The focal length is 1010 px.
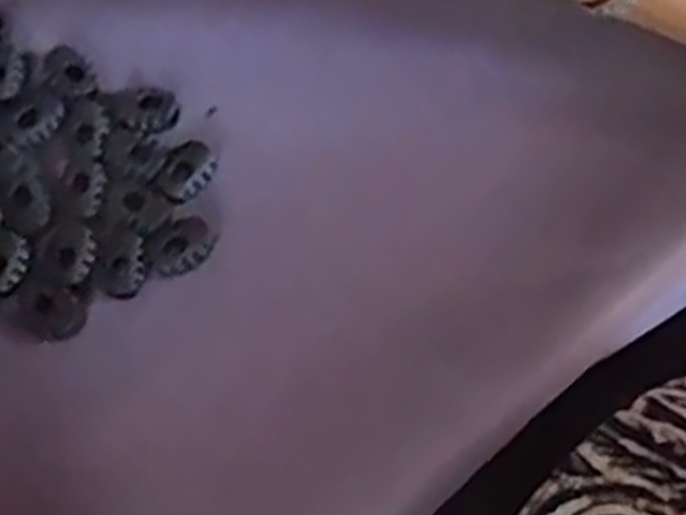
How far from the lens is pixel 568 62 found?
353 mm

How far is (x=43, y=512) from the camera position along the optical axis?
1.014 feet

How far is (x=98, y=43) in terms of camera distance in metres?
0.36

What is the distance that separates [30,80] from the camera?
0.35 m

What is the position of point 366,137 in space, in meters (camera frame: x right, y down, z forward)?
(0.008, -0.042, 0.349)

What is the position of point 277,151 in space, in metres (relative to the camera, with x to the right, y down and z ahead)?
(-0.023, -0.037, 0.349)

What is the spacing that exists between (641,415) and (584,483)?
3.2cm

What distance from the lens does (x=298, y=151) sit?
1.146 feet

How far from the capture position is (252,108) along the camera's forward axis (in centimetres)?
35.2

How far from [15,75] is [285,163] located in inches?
4.01

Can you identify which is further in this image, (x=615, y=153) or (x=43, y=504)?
(x=615, y=153)

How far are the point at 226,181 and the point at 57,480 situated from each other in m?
0.11

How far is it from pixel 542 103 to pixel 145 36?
143 mm

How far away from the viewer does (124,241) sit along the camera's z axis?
1.101 ft

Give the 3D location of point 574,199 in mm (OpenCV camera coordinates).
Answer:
(80, -20, 352)

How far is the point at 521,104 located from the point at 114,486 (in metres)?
0.19

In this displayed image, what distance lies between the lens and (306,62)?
349 mm

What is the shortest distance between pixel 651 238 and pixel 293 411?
0.14m

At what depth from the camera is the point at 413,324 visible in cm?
34.4

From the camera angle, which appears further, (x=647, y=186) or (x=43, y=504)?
(x=647, y=186)
